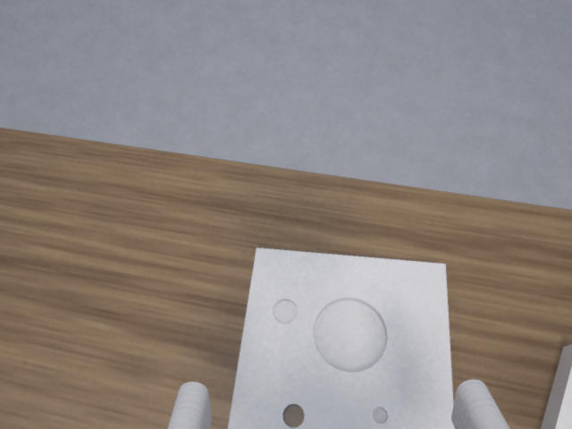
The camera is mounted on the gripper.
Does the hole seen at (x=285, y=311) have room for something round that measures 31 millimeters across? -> nope
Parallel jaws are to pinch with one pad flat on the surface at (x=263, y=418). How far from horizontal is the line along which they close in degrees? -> 90 deg
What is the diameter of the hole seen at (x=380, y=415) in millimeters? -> 8 millimeters
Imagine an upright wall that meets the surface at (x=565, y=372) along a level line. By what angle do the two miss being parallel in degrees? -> 1 deg
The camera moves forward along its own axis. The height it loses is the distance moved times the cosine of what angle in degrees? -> 27 deg
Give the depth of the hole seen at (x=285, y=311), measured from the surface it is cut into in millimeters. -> 3 millimeters
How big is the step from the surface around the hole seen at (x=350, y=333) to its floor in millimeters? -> 7 millimeters
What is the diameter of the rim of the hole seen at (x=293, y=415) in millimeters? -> 11 millimeters
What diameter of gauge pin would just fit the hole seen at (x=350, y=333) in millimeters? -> 42 millimeters
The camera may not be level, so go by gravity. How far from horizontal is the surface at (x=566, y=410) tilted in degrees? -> 1 deg
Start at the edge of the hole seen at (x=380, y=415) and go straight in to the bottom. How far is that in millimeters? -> 4 millimeters
